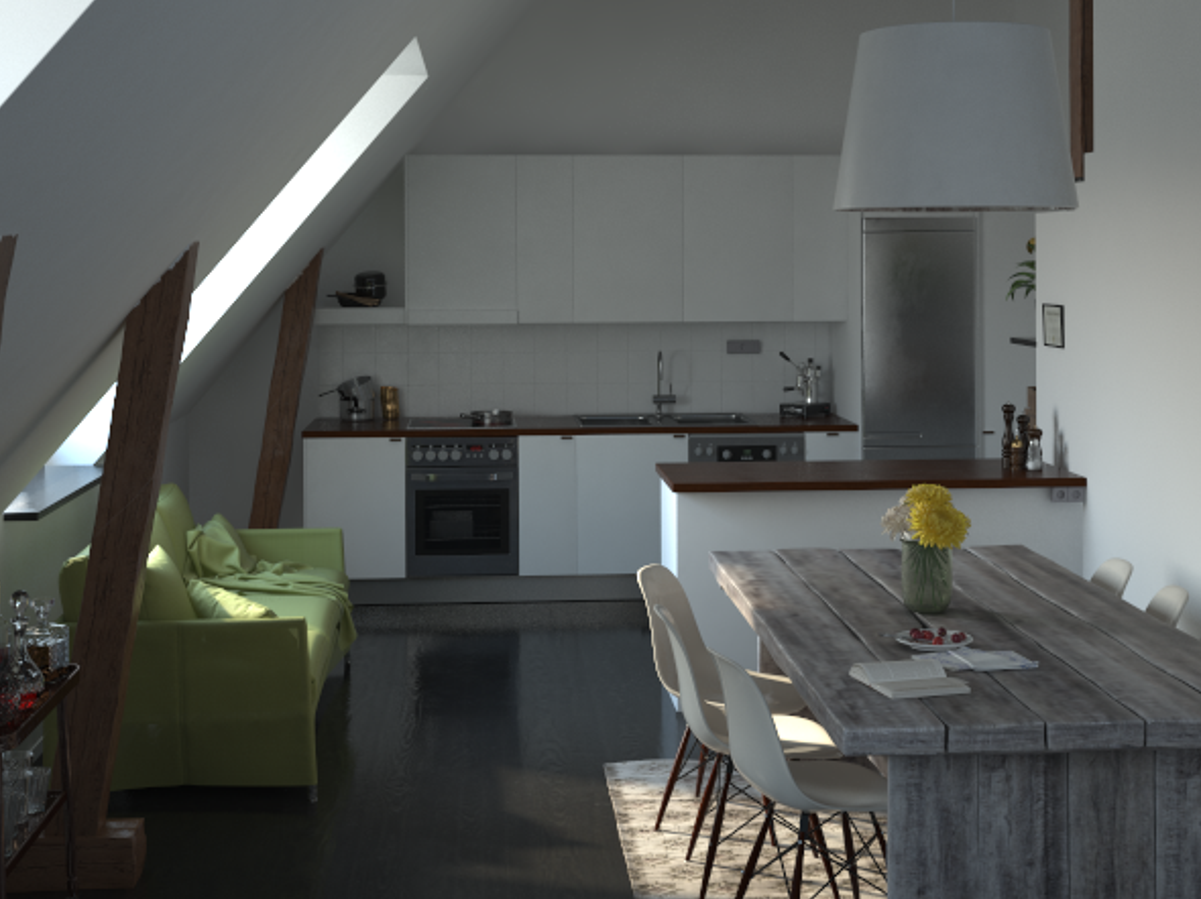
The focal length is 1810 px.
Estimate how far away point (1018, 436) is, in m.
7.611
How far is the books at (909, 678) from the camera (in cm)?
435.8
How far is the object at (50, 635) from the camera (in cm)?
475.3
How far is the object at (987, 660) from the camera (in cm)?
458.8
